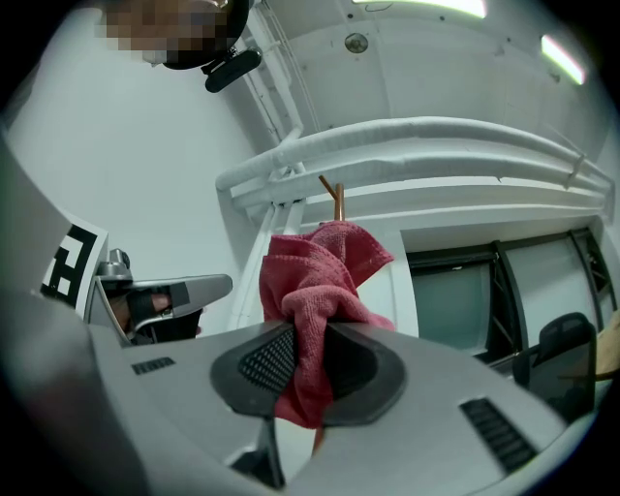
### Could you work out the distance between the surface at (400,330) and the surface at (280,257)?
~25.8 inches

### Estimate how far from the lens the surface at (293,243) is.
~4.4 inches

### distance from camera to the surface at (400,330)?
~19.8 inches

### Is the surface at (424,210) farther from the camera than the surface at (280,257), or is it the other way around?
the surface at (424,210)

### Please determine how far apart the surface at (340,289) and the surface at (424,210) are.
~40.9 inches

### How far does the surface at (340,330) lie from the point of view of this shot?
~3.2 inches

